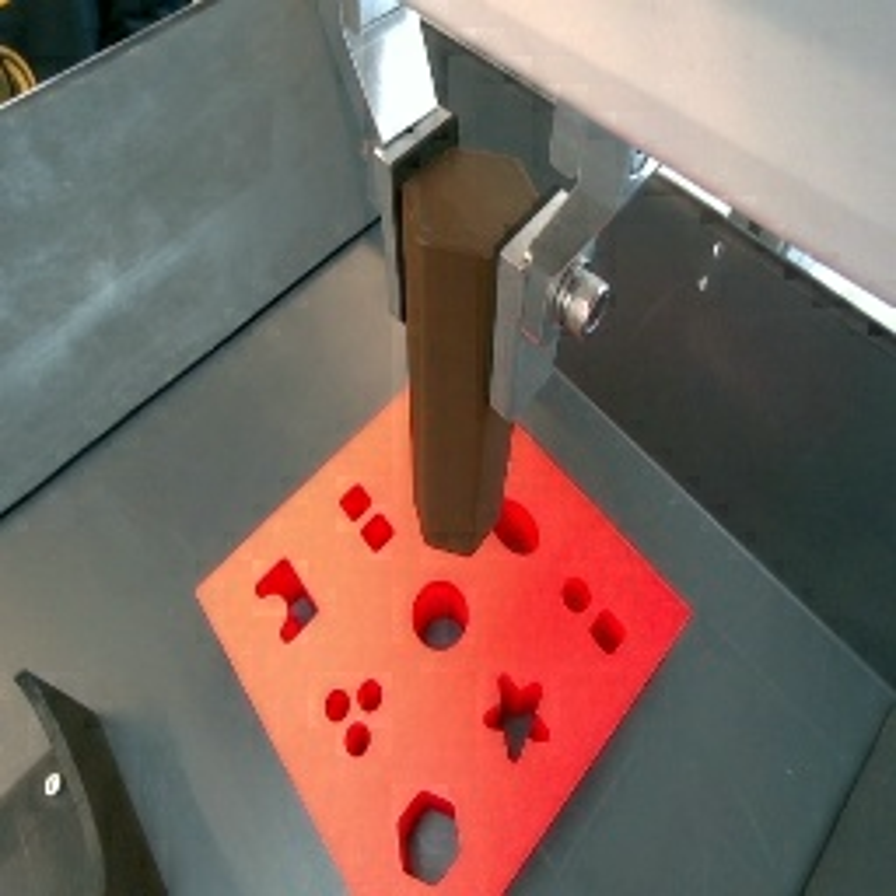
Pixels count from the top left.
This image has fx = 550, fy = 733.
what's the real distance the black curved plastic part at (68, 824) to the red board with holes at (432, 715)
Looks like 24.5 centimeters.
